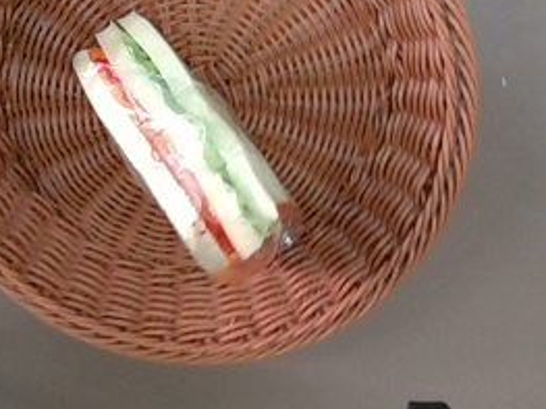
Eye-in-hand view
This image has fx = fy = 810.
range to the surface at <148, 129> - 394mm
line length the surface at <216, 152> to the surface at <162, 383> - 213mm
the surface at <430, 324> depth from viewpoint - 525mm
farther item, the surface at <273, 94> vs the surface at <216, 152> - The surface at <273, 94>
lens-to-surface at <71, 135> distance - 456mm
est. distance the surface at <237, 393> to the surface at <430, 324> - 132mm
